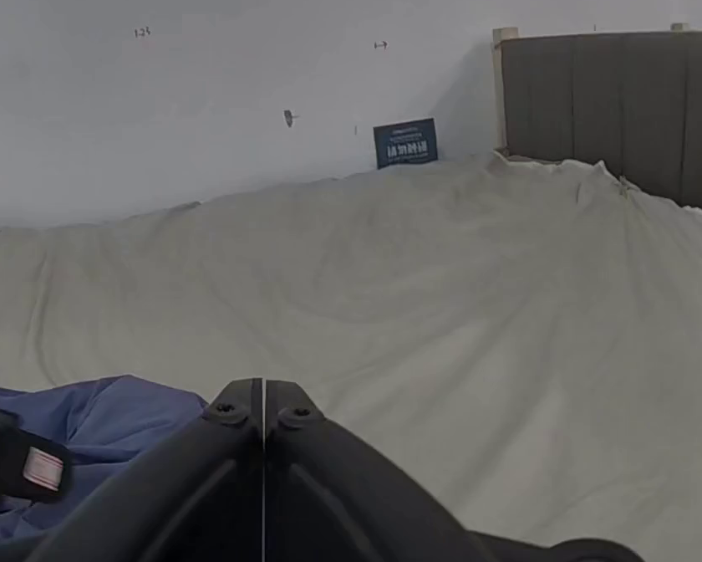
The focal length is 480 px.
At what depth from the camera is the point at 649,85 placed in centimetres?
65.3

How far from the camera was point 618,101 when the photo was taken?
29.06 inches

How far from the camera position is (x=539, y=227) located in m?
0.71

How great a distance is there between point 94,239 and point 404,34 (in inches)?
36.19

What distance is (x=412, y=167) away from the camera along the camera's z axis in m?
1.16

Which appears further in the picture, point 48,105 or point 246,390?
point 48,105

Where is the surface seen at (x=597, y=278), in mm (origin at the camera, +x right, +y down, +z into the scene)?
(308, 9, 555)

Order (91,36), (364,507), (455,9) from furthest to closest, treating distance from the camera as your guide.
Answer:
1. (455,9)
2. (91,36)
3. (364,507)

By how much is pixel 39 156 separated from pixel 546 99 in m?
1.27

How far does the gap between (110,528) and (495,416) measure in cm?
39.6

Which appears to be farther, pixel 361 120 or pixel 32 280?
pixel 361 120

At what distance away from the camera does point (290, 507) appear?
89 mm

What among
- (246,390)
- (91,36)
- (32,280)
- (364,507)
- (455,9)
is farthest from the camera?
(455,9)

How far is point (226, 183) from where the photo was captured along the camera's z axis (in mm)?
1173

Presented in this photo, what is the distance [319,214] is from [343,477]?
0.86m

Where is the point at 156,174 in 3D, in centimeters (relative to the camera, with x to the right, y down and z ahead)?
(-49.6, -26.4, 112.1)

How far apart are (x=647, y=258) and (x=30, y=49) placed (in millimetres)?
1364

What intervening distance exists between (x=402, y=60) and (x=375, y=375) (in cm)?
94.7

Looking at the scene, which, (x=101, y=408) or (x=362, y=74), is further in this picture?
(x=362, y=74)

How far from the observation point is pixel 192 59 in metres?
1.02

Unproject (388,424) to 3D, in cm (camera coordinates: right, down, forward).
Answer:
(3.6, 12.9, 42.1)

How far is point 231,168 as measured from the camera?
1.16 metres

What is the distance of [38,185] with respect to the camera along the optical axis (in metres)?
1.06
